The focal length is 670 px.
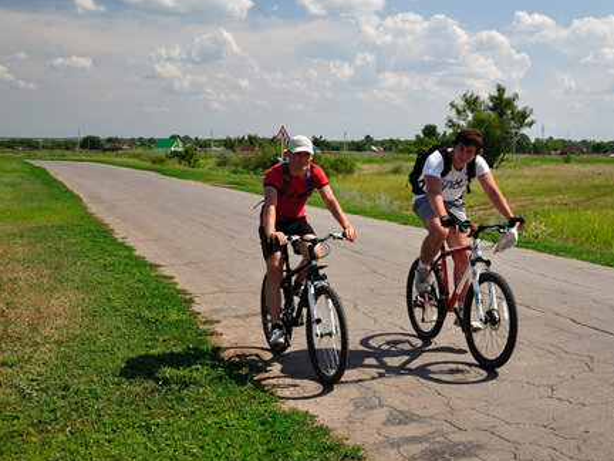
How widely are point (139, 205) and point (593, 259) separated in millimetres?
15084

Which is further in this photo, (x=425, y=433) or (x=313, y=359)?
(x=313, y=359)

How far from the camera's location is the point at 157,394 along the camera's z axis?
5.30 metres

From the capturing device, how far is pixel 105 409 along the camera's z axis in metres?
5.03

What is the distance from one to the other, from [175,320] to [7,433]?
2848 mm

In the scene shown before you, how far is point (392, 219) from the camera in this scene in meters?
18.2

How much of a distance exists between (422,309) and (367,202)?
60.1ft

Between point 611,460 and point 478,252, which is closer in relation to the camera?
point 611,460

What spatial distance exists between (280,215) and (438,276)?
1565 millimetres

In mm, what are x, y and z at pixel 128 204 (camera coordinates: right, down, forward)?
(-5694, -847, 22873)

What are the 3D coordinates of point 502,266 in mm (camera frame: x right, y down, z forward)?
(3190, 593, 10585)

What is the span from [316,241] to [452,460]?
2.12 metres

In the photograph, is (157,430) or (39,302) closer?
(157,430)

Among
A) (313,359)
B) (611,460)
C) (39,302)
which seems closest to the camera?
(611,460)

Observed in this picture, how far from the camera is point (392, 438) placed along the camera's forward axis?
4.43 metres

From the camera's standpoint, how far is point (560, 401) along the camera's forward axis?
4.85m

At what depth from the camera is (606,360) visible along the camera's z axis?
5.74 m

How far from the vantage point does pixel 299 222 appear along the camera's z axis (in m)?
6.02

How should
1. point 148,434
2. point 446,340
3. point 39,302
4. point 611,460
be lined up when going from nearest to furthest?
1. point 611,460
2. point 148,434
3. point 446,340
4. point 39,302

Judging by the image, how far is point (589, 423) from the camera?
4446 millimetres

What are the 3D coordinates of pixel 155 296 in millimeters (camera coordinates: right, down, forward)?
(-1864, 833, 8764)

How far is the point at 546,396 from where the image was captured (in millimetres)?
4986

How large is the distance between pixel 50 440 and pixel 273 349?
2.16m
